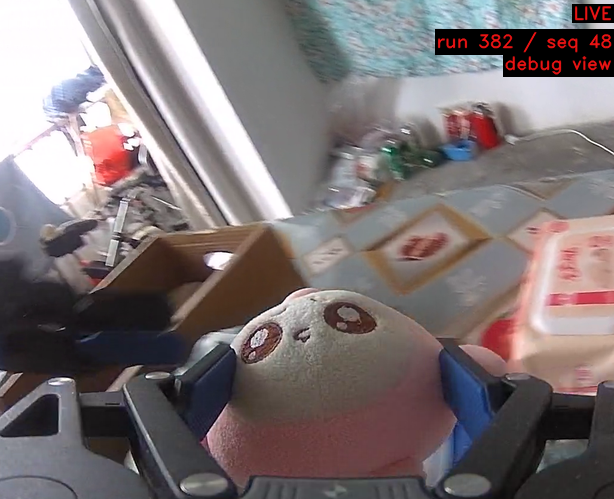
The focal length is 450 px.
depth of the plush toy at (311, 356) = 0.12 m
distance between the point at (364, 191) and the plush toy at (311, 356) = 1.85 m
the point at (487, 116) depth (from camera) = 1.62 m
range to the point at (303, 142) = 1.98 m
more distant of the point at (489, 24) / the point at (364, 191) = The point at (364, 191)
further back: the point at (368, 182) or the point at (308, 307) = The point at (368, 182)
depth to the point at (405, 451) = 0.11 m
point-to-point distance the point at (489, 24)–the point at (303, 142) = 0.95 m
